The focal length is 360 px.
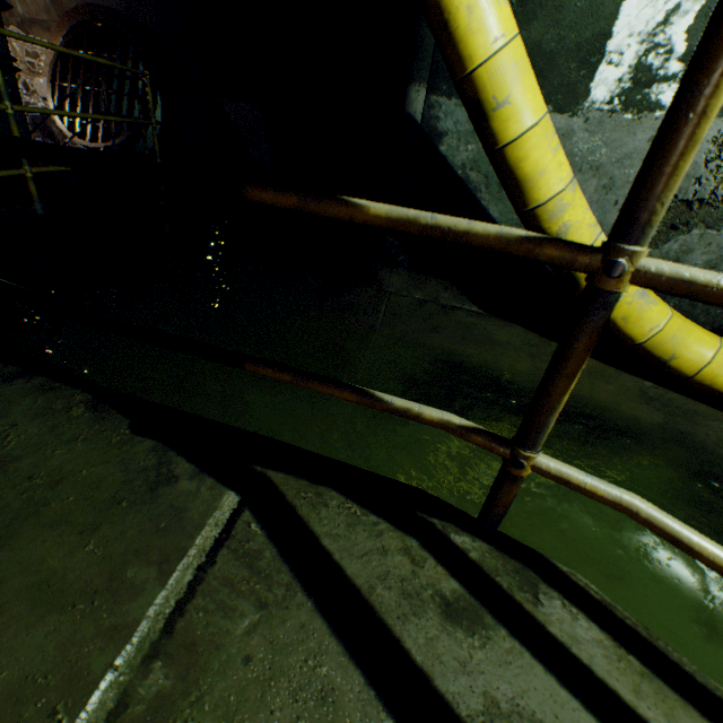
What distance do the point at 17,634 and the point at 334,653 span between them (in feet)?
1.90

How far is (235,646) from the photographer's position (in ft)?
2.24

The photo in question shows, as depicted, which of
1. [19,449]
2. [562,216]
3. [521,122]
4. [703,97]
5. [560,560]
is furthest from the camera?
[562,216]

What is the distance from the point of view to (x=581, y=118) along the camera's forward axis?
2.96 meters

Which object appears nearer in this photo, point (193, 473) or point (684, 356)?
point (193, 473)

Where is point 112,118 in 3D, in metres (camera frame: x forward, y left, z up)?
(3.98, 2.75, 2.68)

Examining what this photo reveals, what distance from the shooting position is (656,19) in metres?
2.55

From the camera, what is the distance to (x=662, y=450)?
8.93 feet

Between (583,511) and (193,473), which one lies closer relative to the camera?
(193,473)

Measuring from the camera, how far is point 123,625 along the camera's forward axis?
2.26ft

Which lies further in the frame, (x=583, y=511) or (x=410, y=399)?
(x=410, y=399)

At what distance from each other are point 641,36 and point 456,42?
159 cm

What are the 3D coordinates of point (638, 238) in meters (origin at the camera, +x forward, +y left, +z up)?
(0.58, -0.45, 0.20)

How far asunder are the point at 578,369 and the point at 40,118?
13513mm

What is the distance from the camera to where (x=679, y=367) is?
287cm

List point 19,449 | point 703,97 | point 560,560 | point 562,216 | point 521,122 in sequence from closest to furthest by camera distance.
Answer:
point 703,97 → point 19,449 → point 560,560 → point 521,122 → point 562,216

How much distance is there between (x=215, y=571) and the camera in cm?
79

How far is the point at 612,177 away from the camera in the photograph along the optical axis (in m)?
3.06

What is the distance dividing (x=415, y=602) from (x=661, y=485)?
8.38 ft

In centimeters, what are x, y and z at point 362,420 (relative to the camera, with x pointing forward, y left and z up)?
(282, 0, -46)

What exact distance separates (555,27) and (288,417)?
11.8ft

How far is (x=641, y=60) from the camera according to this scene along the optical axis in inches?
106

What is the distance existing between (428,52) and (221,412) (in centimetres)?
341
